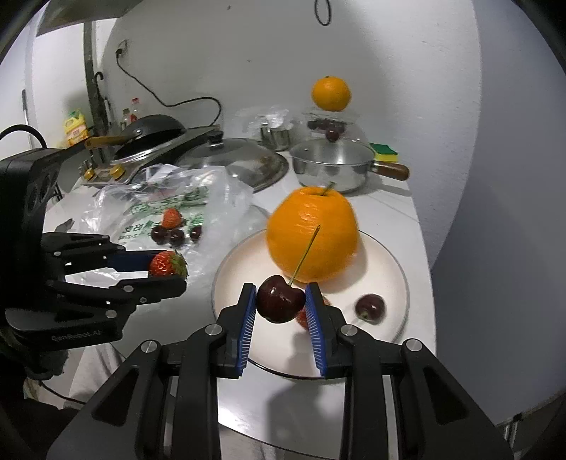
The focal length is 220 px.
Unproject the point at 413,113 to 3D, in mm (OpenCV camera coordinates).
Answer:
(387, -347, 478)

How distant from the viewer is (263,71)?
0.559 m

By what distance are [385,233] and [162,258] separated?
0.284 meters

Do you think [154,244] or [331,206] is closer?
[331,206]

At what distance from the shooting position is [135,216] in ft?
1.208

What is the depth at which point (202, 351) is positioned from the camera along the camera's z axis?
0.211 ft

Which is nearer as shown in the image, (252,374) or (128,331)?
(252,374)

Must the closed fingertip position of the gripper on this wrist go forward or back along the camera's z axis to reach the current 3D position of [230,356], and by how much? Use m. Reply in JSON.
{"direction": "back", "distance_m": 0.062}

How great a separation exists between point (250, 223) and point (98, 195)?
0.972ft

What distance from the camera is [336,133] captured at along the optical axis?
364 millimetres

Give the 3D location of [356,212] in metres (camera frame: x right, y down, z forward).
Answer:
(0.124, -0.032, 0.341)

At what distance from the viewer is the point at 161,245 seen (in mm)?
303

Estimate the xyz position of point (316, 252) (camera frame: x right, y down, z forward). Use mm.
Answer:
(29, 17, 175)

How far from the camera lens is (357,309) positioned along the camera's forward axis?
178mm

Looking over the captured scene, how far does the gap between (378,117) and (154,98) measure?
921 mm

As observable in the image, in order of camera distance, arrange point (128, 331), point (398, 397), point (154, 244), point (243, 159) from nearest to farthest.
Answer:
point (398, 397), point (128, 331), point (154, 244), point (243, 159)

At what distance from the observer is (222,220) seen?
0.250 m

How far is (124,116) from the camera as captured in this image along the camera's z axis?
2.441 feet

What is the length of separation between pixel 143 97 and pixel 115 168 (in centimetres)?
64.7

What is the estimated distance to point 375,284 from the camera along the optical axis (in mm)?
209

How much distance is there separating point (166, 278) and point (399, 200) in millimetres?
389

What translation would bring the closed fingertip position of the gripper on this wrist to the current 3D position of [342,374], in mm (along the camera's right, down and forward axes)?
(22, 15, -65)

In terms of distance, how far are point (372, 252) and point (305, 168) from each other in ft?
0.671

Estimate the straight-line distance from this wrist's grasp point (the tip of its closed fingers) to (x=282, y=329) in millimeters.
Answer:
75

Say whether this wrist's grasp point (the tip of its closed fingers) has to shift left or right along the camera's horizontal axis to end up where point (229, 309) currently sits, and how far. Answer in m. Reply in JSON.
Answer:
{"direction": "left", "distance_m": 0.025}

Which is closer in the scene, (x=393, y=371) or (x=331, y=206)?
(x=393, y=371)

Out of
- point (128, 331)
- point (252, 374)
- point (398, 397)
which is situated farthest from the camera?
point (128, 331)
